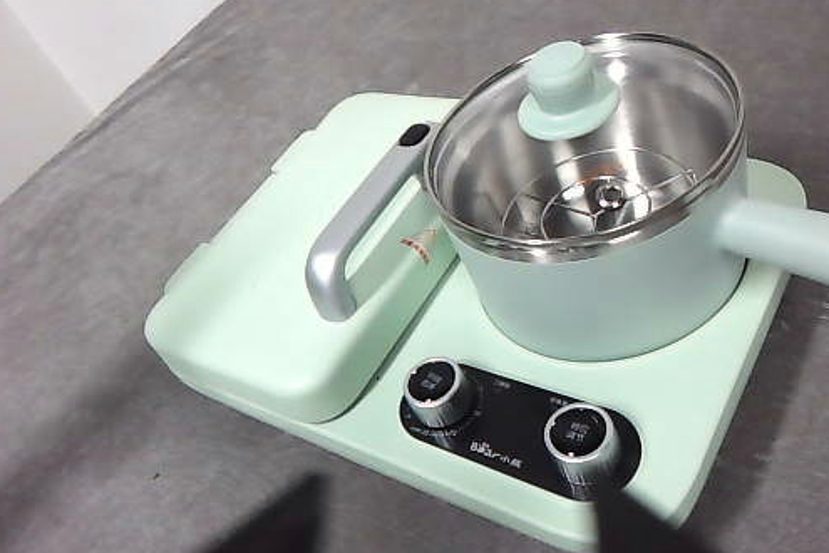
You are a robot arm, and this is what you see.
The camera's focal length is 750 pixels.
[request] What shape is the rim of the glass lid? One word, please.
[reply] Round
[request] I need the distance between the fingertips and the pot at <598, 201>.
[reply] 28.2 cm
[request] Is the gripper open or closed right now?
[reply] It looks open
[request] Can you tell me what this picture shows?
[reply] A mint-green countertop cooking appliance with a lidded pot, a silver-handled cover and two control knobs sits on a grey surface.
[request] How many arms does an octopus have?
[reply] Eight arms
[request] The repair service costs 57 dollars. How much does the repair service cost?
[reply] The repair service costs 57 dollars.
